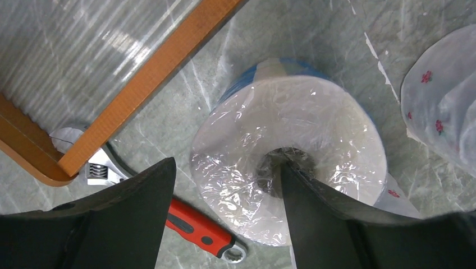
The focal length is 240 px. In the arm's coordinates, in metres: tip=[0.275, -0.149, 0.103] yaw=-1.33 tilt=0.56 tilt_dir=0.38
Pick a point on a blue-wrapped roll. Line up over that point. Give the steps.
Blue-wrapped roll: pixel (314, 129)
Going straight down, the gripper lands at: (227, 164)
Gap right in the picture ≈ 0.047 m
Gap up in the picture ≈ 0.029 m
Picture right, in the arm's axes = (cos(yaw), sin(yaw)) = (cos(-1.33), sin(-1.33)) = (0.238, -0.971)
Picture up, in the arm's axes = (-sin(yaw), cos(yaw)) = (0.971, 0.238)
Move = gap right × picture right + gap up × picture up = 0.047 × (0.238, -0.971) + 0.029 × (0.971, 0.238) = (0.039, -0.039) m
Target = tip + move = (0.275, -0.149) + (0.039, -0.039) = (0.314, -0.188) m
Distance to move = √(0.039² + (-0.039)²) = 0.055 m
Lined up already (within 0.02 m)? 0.055 ≥ 0.02, so no
